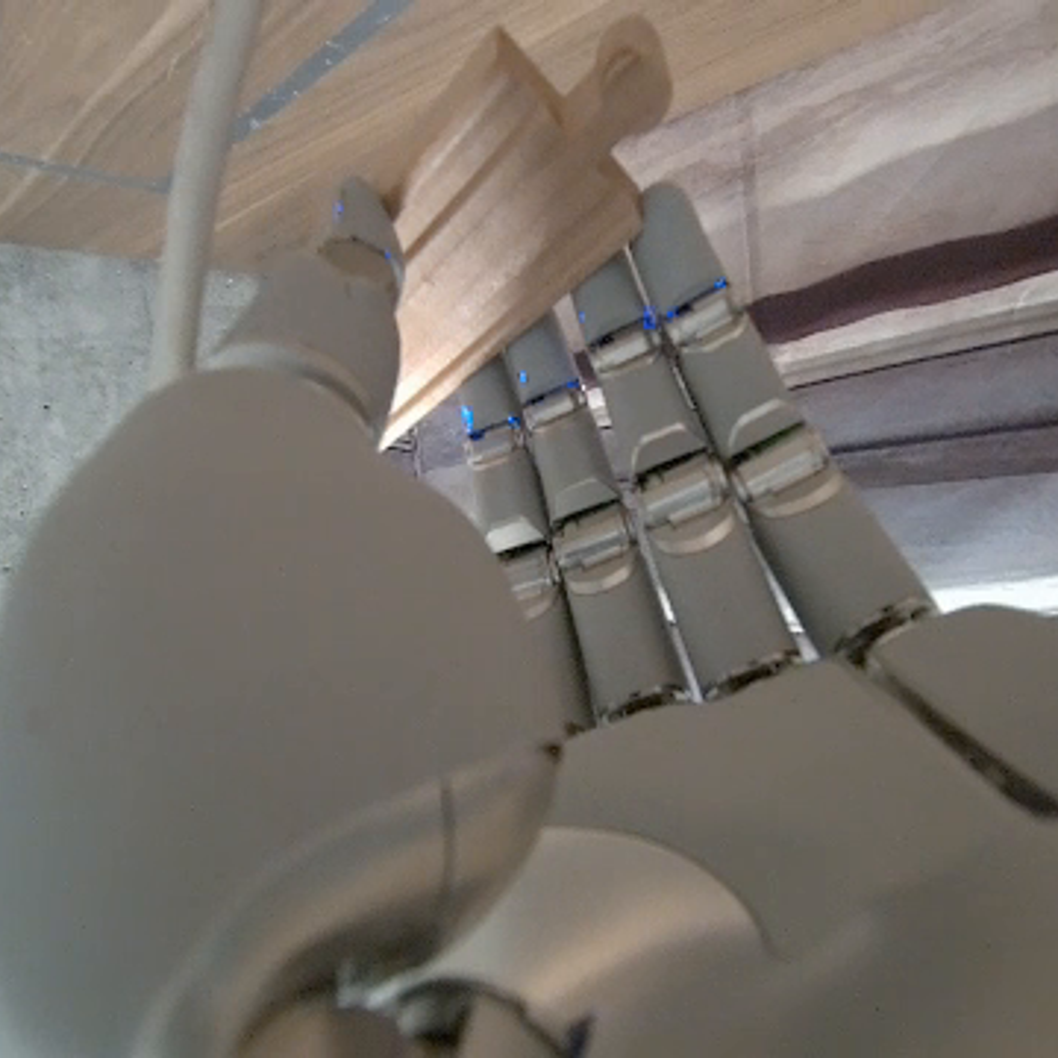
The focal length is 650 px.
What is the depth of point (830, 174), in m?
0.464
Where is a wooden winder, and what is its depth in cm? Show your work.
Pixel: (498, 180)
Opposite edges: (401, 202), (612, 254)
Span in pixels = sqrt((612 - 401)^2 + (254 - 202)^2) = 217 px
True span ≈ 3.9 cm
Distance from the camera = focal length * true span / span in pixels = 650 * 3.9 / 217 = 11.7 cm
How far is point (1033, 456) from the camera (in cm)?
38.7
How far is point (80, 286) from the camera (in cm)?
73.1
